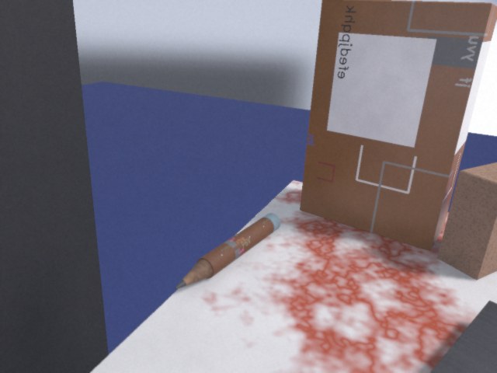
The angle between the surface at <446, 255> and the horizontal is 90 degrees.
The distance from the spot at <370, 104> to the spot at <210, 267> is 0.163 m.
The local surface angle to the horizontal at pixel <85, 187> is 90 degrees.
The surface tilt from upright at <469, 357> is 90 degrees.
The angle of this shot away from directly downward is 68 degrees.
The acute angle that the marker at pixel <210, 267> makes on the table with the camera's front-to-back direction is 33 degrees.
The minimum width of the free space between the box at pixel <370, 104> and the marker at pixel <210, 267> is 0.044 m.
